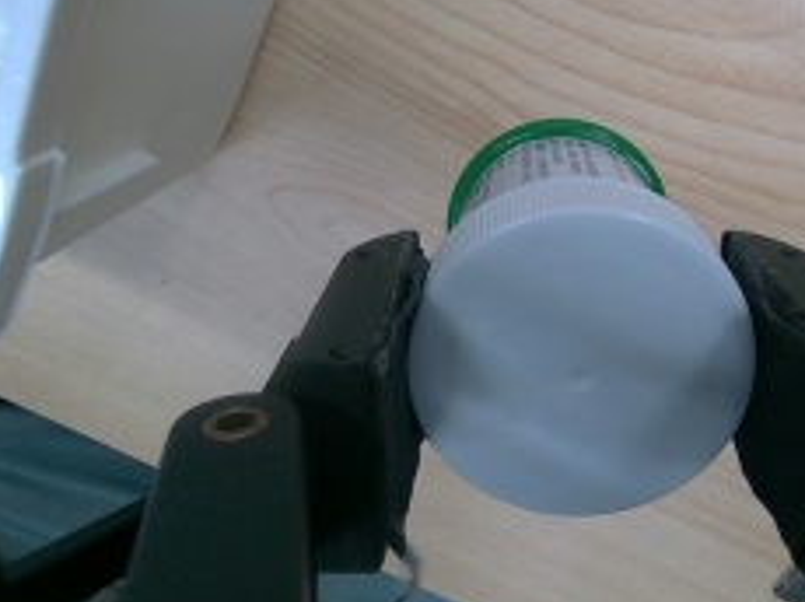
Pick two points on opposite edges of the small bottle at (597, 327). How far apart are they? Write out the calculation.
True span ~ 3.8 cm
Endpoints: (428, 276), (750, 373)
Apparent span = sqrt((750 - 428)**2 + (373 - 276)**2) = 336 px
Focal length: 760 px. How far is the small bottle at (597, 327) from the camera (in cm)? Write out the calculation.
Distance = focal length * true span / apparent span = 760 * 3.8 / 336 = 8.6 cm
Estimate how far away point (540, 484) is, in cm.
9.0
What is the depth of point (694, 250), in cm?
8.2
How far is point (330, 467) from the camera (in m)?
0.07
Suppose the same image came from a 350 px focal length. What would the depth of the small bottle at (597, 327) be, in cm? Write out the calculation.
Distance = focal length * true span / apparent span = 350 * 3.8 / 336 = 4.0 cm
